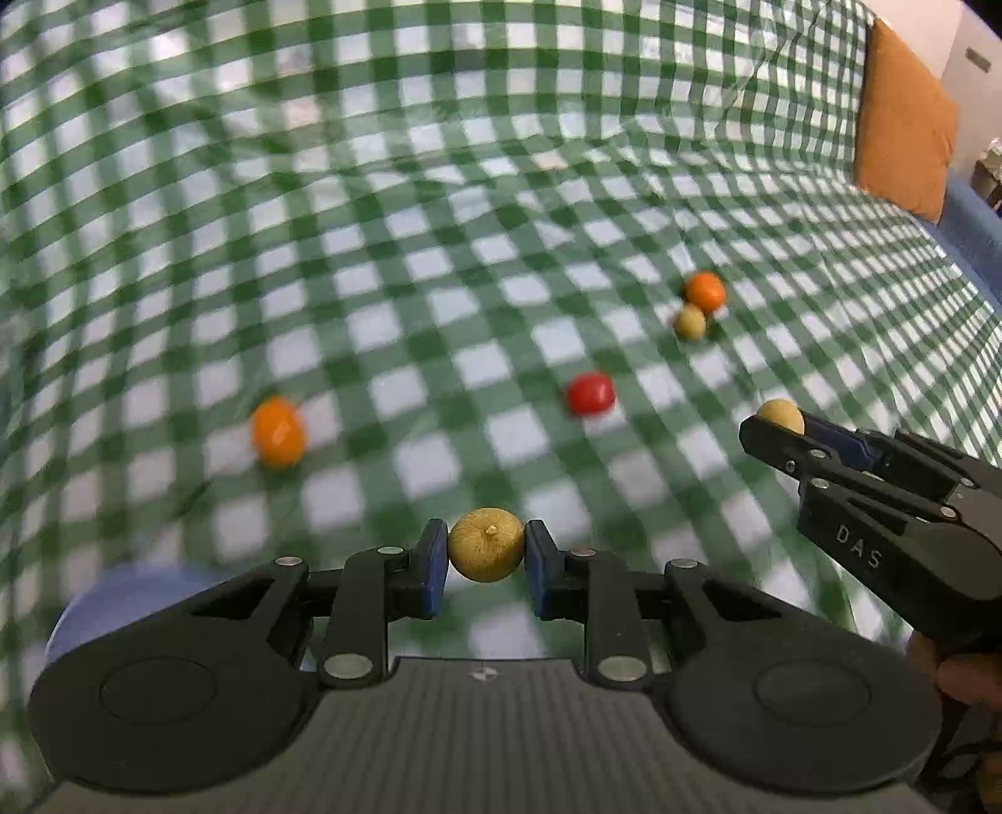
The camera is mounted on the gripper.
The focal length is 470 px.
Prompt: Find the depth of the stem nub. Reply in plain English.
Response: I'd say 13 cm.

Prompt: Would a ruler show the glossy red tomato-like fruit located at 590,393 as wider than 1.5 cm? Answer yes or no.
Response: Yes

Prompt: What's the distance from my viewpoint to the round orange fruit located at 278,431? Reply in plain English.
Response: About 26 cm.

Prompt: how far away is the small yellow-green fruit located at 690,321 from the camera in this shot
Reply in plain English.
Response: It's about 35 cm away.

Prompt: I'm trying to tell which is farther from the camera, the green-and-white checked cloth or the glossy red tomato-like fruit located at 590,393. Reply in plain English.
Response: The green-and-white checked cloth lies farther out.

